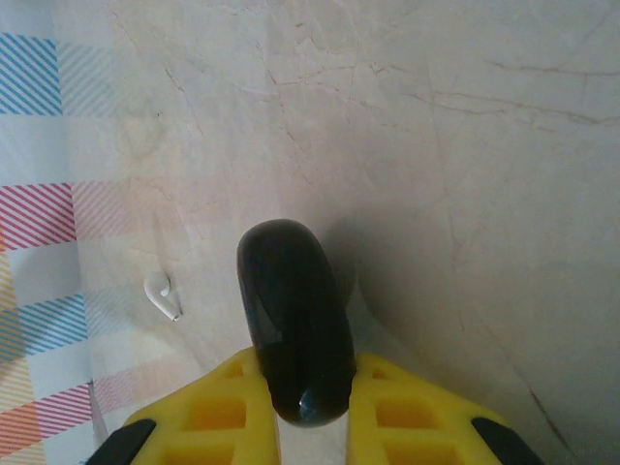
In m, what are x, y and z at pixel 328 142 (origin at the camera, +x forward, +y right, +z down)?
(0.103, 0.006, -0.025)

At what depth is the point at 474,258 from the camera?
0.076 metres

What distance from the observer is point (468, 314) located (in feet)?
0.258

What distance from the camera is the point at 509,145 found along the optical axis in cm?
6.8

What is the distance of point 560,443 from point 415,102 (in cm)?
7.1

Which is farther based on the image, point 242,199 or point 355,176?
point 242,199

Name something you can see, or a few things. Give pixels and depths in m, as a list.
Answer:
- black disc (289, 310): 0.077 m

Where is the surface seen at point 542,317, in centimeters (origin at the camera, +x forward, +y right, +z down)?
(6.8, 4.3, 1.5)

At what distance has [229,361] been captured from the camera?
8.6cm

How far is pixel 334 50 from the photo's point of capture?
0.097 meters

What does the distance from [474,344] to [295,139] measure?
7.3 centimetres

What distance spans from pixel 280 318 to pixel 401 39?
0.064 metres

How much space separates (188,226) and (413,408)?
0.146 meters

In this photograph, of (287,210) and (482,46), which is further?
(287,210)

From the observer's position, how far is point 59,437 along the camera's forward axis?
2.104 feet

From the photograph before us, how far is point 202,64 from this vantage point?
0.152m

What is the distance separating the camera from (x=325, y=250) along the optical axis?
11.0 cm

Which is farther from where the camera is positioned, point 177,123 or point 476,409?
point 177,123
